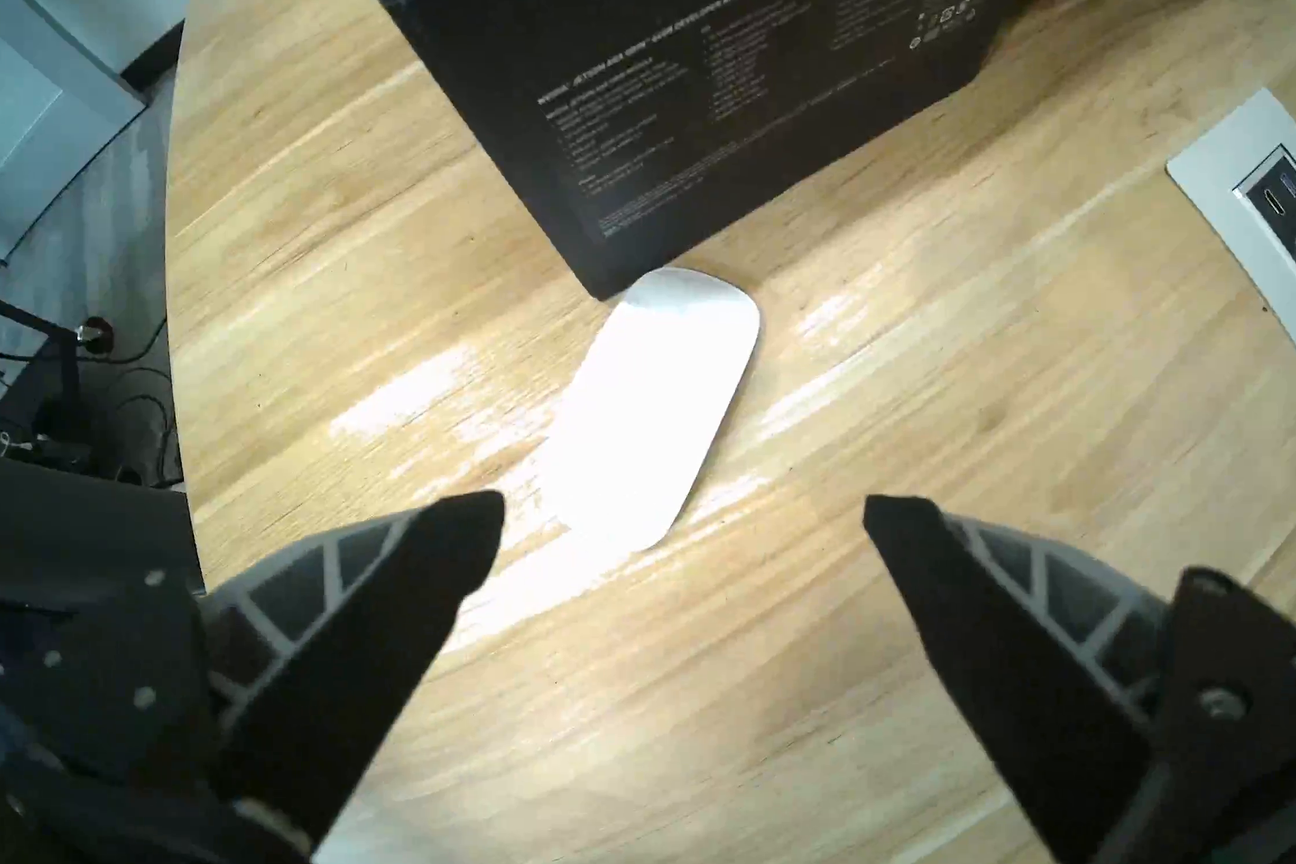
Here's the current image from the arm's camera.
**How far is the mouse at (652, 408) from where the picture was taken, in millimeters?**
207mm

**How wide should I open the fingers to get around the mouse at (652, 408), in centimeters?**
5.9cm

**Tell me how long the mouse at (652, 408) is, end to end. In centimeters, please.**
11.1cm

